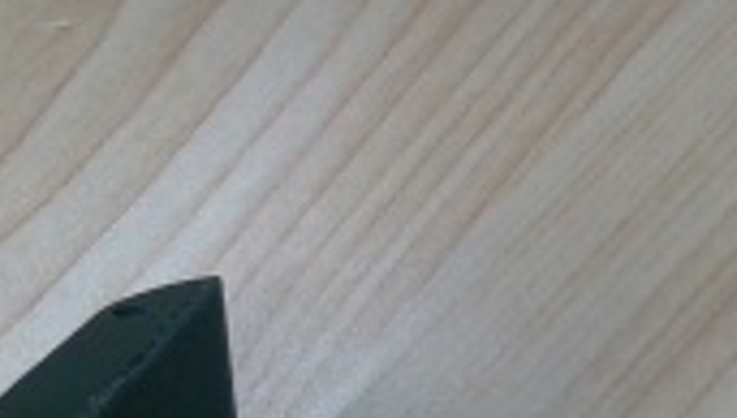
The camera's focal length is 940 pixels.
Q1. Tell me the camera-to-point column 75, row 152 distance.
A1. Roughly 146 millimeters.

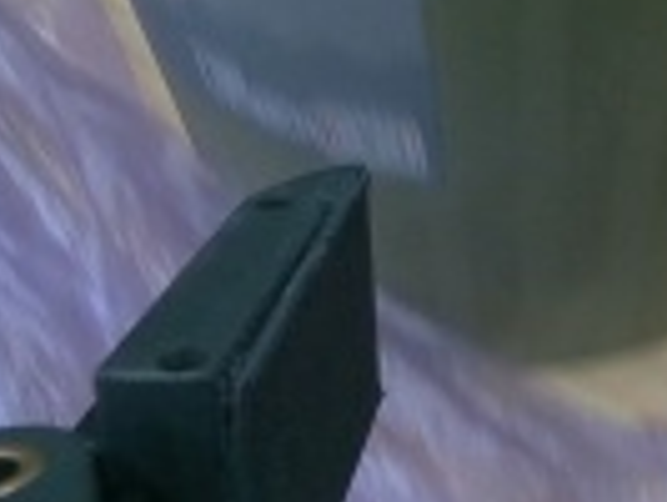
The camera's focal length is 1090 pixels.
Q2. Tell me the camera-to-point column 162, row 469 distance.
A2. Roughly 71 millimeters.

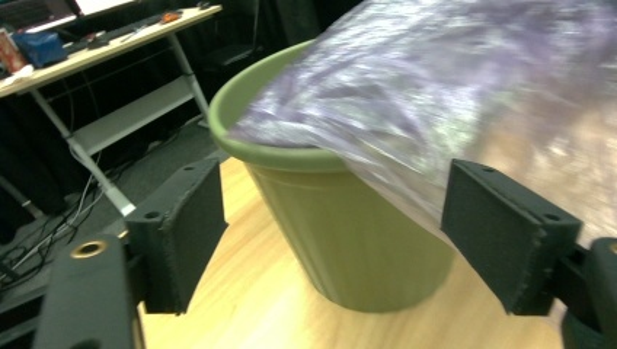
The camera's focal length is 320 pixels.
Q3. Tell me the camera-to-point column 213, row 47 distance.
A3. Roughly 2223 millimeters.

